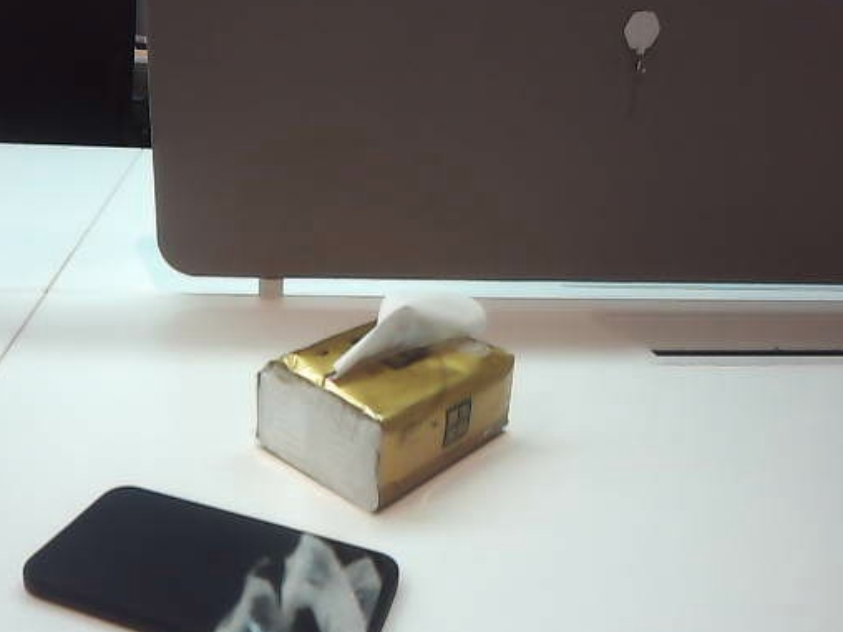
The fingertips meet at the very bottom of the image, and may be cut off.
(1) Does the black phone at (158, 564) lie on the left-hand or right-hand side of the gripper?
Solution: That's left.
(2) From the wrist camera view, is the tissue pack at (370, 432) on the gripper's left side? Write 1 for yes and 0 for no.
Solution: 0
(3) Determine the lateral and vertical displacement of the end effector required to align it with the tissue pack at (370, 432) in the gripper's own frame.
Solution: Shift 1.5 cm to the right and 16.1 cm down.
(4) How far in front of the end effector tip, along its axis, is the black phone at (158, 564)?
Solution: Roughly 18.8 cm.
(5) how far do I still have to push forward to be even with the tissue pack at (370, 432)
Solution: 25.5 cm along the approach axis.
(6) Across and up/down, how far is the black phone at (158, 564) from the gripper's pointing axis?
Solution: The alignment correction needed for the black phone at (158, 564) in the gripper's frame is 8.4 cm to the left and 18.7 cm down.
